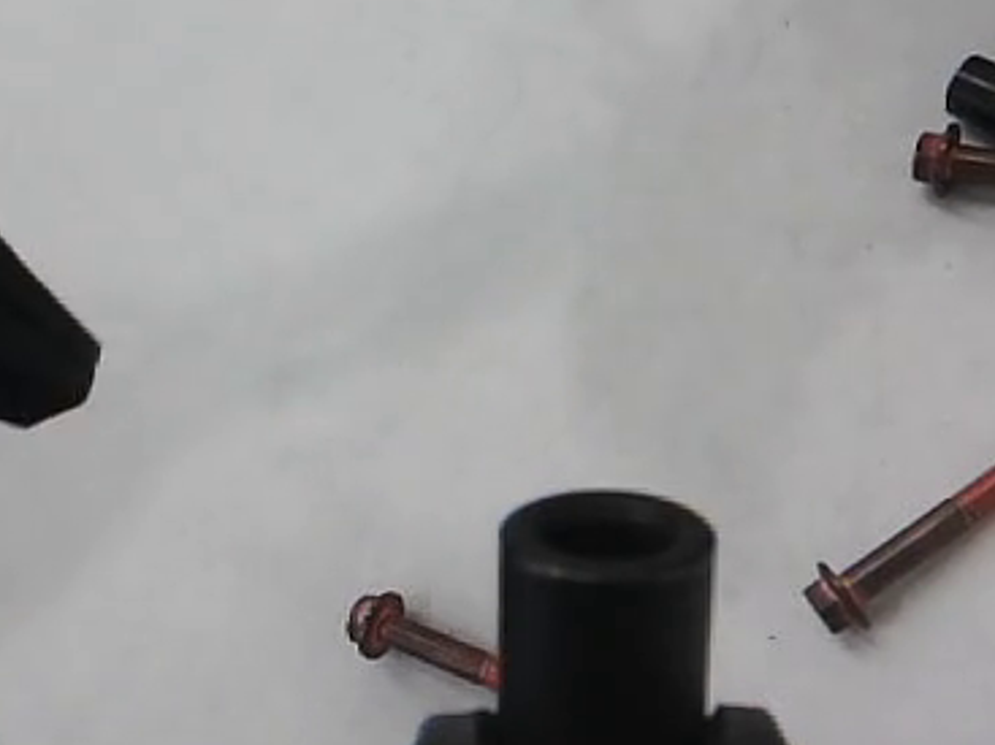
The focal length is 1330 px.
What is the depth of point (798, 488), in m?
0.372
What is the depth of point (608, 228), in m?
0.428
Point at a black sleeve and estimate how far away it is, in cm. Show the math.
Pixel: (605, 602)
Opposite edges: (495, 713), (706, 721)
Size in the image = √((706 - 495)² + (721 - 713)²) = 211 px
Real size ≈ 1.7 cm
Depth = focal length · real size / size in the image = 1330 · 1.7 / 211 = 10.7 cm
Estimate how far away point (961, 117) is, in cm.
38.7
